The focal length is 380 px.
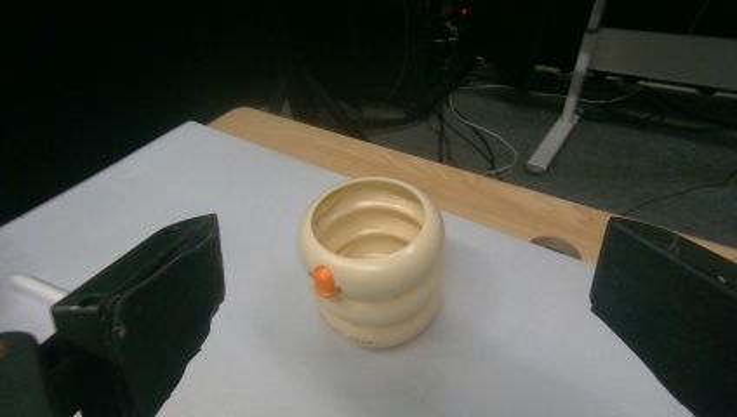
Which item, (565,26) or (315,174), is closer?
(315,174)

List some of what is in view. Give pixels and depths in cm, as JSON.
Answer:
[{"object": "cream ringed cup", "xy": [372, 261], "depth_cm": 23.0}]

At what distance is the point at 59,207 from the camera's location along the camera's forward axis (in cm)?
46.6

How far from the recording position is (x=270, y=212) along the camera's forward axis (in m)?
0.419

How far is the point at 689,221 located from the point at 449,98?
42.80 inches

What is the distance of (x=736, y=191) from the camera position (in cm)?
121.4

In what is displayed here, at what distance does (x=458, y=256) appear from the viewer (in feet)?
1.144

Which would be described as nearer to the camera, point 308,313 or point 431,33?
point 308,313

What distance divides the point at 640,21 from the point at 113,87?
62.38 inches

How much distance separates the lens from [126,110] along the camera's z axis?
71.9 cm

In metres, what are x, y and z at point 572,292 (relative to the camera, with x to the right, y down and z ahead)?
(0.168, 0.070, 0.309)

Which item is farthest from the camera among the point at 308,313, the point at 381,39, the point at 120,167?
the point at 381,39

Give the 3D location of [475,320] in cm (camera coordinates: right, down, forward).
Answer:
(8.5, 9.0, 30.0)

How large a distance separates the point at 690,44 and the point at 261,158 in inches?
56.84

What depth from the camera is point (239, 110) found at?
0.651m

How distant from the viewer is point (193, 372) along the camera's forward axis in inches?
11.42

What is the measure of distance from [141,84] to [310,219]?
0.674 meters

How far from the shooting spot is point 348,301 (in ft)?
0.794
